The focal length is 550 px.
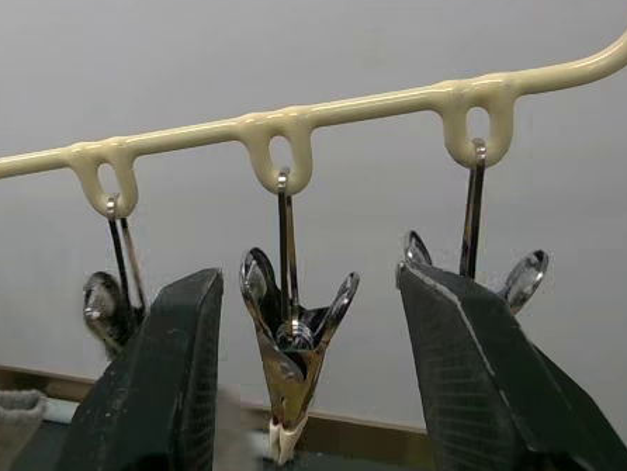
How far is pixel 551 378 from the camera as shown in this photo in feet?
0.23

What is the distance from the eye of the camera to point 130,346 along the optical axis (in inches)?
2.93

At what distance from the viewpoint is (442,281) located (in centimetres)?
8.9

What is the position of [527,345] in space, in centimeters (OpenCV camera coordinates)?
(2.8, 1.4, 7.4)

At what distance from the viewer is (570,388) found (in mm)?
69

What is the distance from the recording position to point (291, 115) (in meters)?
0.17

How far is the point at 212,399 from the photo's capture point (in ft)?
0.28

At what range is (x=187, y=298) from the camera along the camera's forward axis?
8.3cm

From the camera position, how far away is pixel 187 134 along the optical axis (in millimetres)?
173

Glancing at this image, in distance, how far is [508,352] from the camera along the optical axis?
0.239ft
